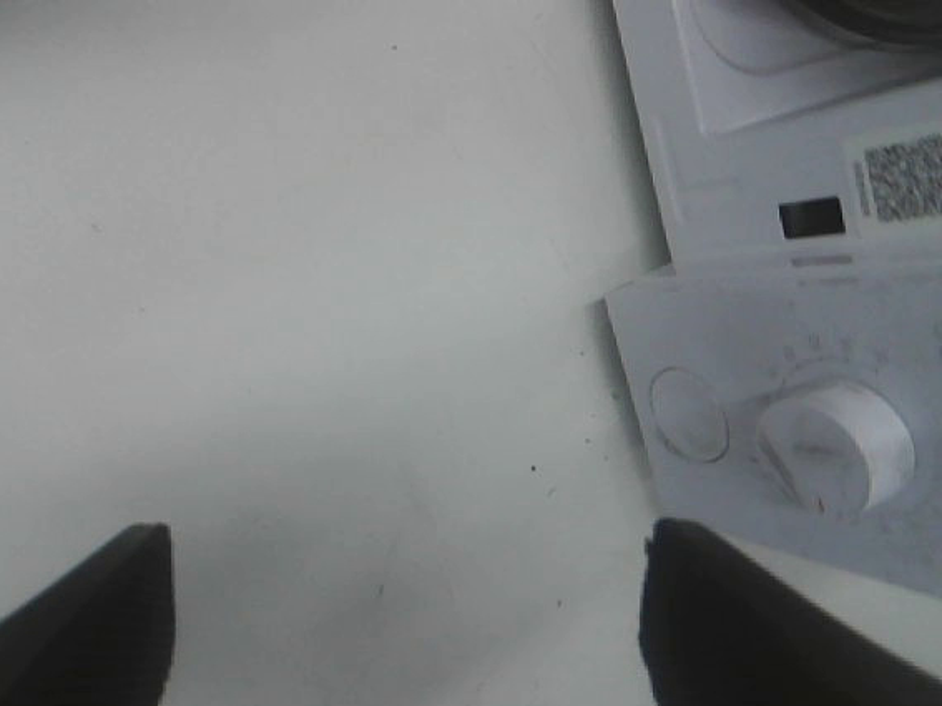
Tell me how far the end effector's fingertips are from the dial. I need it in millimeters. Digits only.
Answer: 150
